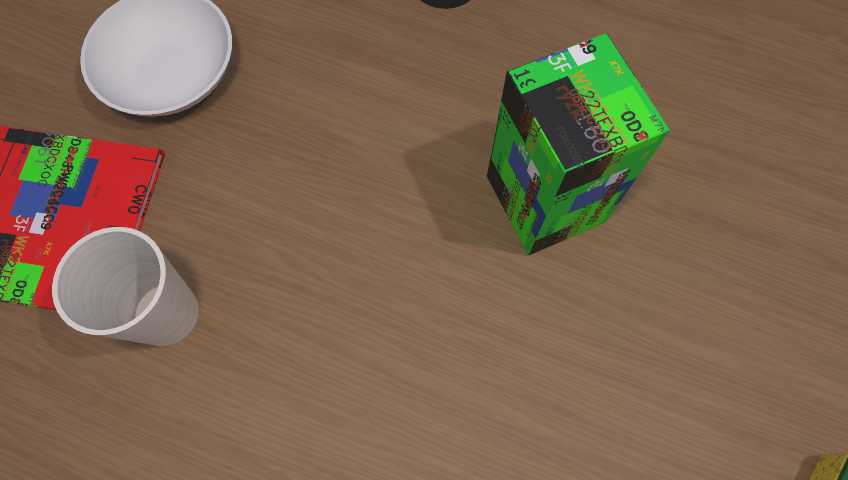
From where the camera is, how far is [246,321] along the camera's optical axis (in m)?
0.454

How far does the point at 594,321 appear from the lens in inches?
17.79

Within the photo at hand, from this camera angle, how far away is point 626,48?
52.8 cm

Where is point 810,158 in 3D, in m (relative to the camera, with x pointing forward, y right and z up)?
(0.493, 0.295, 0.062)

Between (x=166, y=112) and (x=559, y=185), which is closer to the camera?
(x=559, y=185)

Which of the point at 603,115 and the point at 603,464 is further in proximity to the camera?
the point at 603,464

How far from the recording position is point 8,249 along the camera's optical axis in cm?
46.4

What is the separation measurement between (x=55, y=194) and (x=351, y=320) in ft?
0.790

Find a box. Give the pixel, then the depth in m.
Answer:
[570,141], 0.345 m

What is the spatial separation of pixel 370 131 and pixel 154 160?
16.4cm

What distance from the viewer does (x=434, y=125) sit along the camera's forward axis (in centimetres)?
50.6

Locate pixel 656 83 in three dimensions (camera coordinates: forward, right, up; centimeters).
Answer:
(51.7, 18.6, 12.5)

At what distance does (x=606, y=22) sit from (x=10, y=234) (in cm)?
48.9

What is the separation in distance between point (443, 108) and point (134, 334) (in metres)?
0.277

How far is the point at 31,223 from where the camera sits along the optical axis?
47.1 centimetres

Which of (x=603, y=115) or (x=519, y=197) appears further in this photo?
(x=519, y=197)

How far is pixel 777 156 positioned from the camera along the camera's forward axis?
0.494m

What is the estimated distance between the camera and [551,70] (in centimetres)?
36.0
